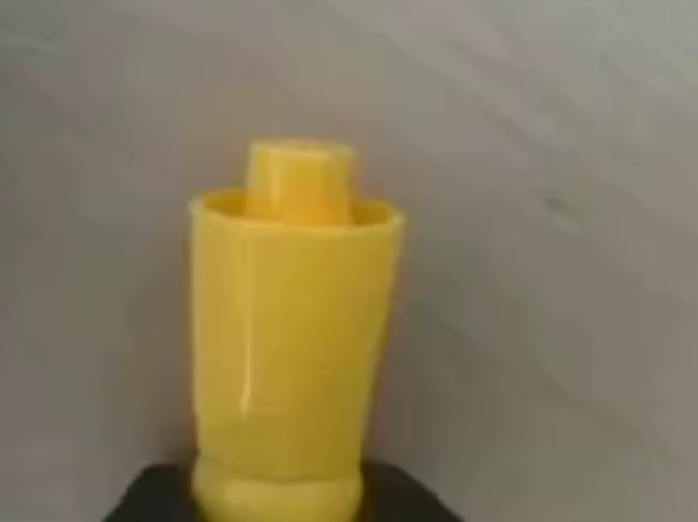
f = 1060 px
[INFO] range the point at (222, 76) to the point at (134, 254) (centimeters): 1.8
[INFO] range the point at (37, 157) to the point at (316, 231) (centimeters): 2.8
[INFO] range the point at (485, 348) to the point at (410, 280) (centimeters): 1.0
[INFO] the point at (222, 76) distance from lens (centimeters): 9.7
